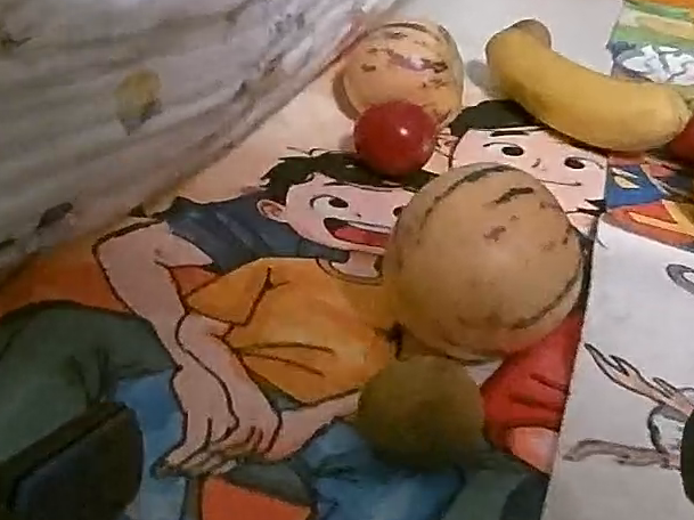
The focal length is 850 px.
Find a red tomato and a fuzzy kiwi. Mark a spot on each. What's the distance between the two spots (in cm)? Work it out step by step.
Red tomato: at (394, 137), depth ≈ 31.9 cm
Fuzzy kiwi: at (423, 404), depth ≈ 18.4 cm
Gap in the image plane ≈ 7.0 cm
Depth gap = 31.9 - 18.4 = 13.5 cm
Distance = √(gap in the image plane² + depth gap²) = √(7.0² + 13.5²) = 15.2 cm
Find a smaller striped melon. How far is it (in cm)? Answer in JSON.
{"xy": [403, 70], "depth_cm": 34.2}
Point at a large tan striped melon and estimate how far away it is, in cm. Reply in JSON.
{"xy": [483, 260], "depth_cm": 20.9}
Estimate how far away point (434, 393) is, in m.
0.185
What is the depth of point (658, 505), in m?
0.185
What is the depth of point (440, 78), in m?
0.347
